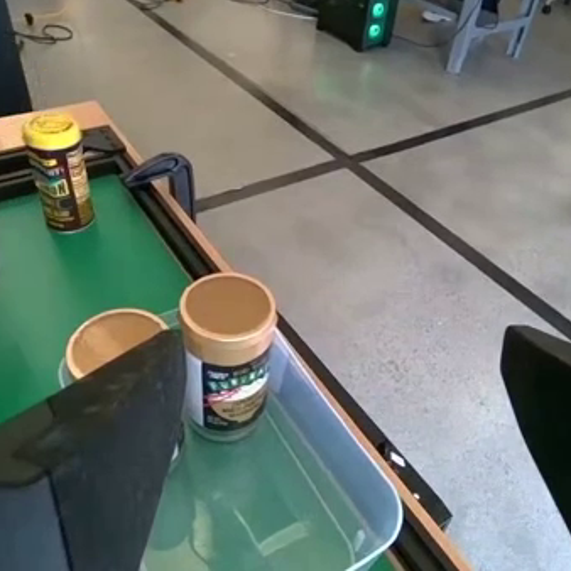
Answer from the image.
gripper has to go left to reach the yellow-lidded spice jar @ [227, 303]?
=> yes
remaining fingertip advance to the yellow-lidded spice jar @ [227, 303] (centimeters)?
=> approx. 21.2 cm
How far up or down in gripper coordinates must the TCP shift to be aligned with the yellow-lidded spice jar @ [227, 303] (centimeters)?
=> down by 8.6 cm
